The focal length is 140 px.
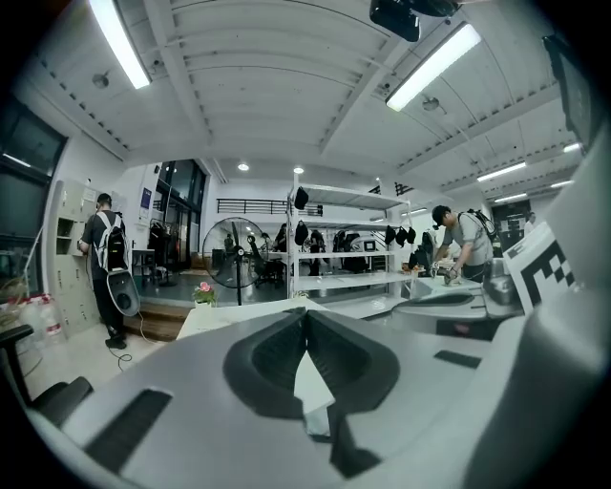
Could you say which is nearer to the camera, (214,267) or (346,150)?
(214,267)

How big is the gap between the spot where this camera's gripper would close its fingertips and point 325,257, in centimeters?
160.0

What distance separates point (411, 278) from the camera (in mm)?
2048

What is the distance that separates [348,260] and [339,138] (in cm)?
235.5

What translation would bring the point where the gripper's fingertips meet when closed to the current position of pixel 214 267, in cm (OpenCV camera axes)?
(-94.6, 22.5, 122.8)

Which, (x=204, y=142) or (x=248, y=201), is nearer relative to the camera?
(x=204, y=142)

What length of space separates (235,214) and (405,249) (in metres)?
7.26

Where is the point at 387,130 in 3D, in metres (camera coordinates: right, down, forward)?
(1.295, -1.750, 1.757)

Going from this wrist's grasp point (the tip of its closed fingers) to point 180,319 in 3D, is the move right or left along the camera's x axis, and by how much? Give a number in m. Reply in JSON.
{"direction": "left", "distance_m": 1.627}

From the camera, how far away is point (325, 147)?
211.5 centimetres

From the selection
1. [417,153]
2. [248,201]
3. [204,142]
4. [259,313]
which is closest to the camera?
[259,313]

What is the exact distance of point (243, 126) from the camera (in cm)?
173.4

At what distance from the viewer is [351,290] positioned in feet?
8.44

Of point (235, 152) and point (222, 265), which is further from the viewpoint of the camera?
point (235, 152)

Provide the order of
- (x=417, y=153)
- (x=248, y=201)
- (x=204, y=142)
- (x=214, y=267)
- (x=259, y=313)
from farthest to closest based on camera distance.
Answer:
(x=248, y=201), (x=417, y=153), (x=204, y=142), (x=214, y=267), (x=259, y=313)

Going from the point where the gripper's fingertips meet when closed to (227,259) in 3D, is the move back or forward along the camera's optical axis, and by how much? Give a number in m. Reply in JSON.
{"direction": "forward", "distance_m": 1.313}

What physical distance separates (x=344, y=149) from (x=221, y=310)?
2.92 metres

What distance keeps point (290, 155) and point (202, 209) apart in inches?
222.58

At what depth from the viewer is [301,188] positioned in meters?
1.59

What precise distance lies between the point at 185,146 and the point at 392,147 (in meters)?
3.64

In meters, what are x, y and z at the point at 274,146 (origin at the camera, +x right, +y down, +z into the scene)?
(-0.505, -1.571, 2.117)

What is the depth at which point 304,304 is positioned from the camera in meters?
0.83

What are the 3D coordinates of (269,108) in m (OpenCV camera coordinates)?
(-0.462, -1.745, 1.464)

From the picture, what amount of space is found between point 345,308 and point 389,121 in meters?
2.90

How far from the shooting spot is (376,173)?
2.67 metres

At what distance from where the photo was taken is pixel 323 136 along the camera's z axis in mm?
2046

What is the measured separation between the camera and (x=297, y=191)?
1609mm
